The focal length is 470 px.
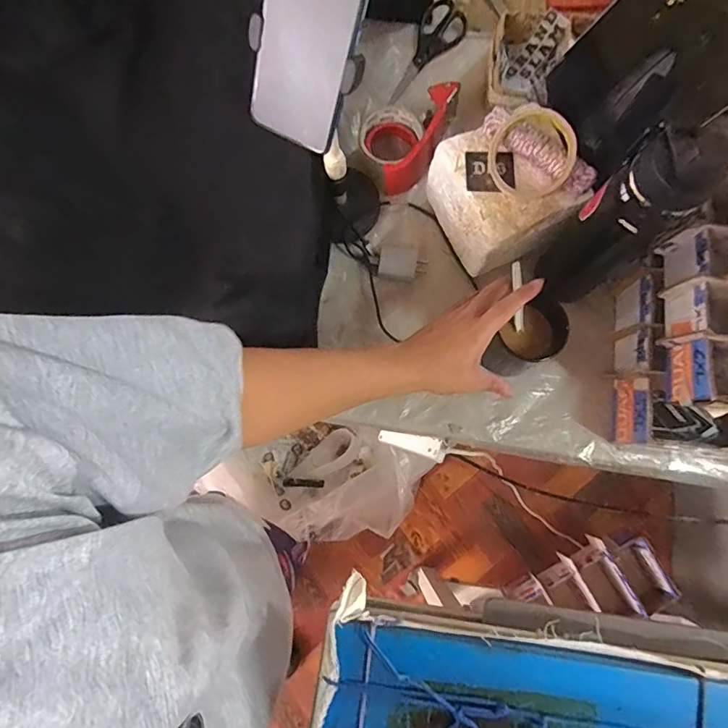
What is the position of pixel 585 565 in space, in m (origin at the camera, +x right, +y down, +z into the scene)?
(0.481, 0.437, 1.027)

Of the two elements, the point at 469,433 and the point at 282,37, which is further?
the point at 469,433

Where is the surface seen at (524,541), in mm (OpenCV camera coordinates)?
(445, 493, 1315)

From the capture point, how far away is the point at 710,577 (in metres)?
1.10

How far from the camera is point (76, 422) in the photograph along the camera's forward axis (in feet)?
0.72

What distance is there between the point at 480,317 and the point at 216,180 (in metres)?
0.36

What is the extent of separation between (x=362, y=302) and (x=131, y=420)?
0.40m

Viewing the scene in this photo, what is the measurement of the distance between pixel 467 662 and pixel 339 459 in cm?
59.6

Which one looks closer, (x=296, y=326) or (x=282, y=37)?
(x=282, y=37)

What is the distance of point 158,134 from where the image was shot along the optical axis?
518mm

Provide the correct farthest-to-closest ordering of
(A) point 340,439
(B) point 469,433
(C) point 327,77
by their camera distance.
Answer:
(A) point 340,439 > (B) point 469,433 > (C) point 327,77

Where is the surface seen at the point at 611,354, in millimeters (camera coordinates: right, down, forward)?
(326, -12, 625)

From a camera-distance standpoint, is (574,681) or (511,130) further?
(511,130)

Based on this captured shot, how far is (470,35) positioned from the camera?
2.330ft

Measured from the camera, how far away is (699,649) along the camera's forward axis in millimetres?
429

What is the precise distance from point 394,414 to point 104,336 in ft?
1.27

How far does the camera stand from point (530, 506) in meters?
1.32

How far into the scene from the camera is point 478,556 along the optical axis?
1314 millimetres

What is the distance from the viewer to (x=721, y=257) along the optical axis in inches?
19.95

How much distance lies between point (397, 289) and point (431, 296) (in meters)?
0.05

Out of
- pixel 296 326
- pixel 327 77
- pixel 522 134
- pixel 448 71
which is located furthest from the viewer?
pixel 448 71

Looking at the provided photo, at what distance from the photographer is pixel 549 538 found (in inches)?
51.63

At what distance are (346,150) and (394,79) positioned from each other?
0.434ft
